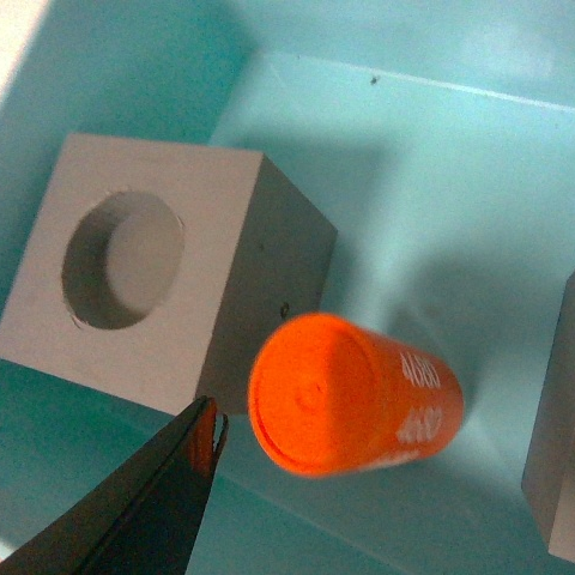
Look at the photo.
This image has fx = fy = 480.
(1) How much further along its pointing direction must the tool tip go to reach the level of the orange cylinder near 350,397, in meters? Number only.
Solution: 0.006
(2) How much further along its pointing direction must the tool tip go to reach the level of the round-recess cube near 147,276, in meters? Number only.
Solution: 0.080
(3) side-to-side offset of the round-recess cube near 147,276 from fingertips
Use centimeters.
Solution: left by 8.4
